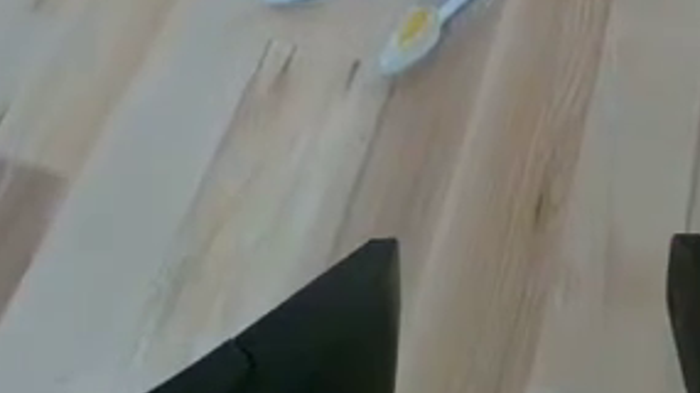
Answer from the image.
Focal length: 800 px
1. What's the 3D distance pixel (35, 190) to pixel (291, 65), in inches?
~4.0 inches
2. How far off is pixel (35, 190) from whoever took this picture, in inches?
~12.0 inches
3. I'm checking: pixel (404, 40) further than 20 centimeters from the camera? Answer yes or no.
Yes
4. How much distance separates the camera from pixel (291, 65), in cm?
~31.9 centimeters
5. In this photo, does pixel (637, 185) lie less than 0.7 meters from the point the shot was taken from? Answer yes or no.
Yes
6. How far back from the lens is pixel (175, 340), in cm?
~28.0 centimeters
